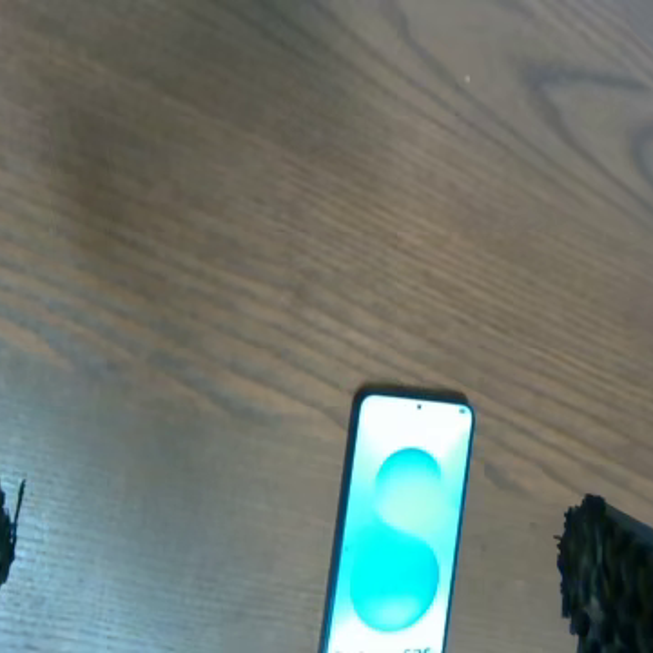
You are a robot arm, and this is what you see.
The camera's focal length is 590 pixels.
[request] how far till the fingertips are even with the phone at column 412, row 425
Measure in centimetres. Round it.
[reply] Roughly 20 cm.
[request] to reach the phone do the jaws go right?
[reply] Yes.
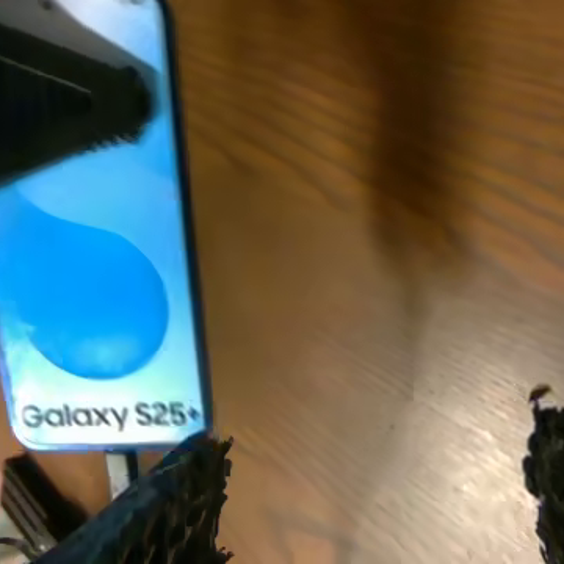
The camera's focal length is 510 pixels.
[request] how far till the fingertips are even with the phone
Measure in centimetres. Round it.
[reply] Roughly 9 cm.
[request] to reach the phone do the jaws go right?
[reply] No.
